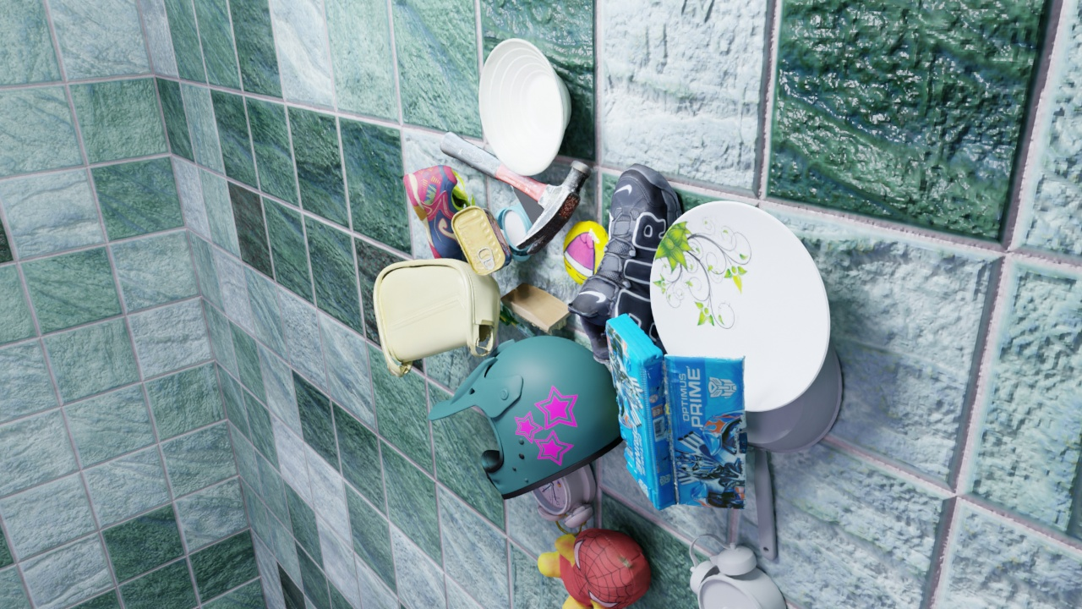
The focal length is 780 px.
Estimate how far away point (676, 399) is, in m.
0.859
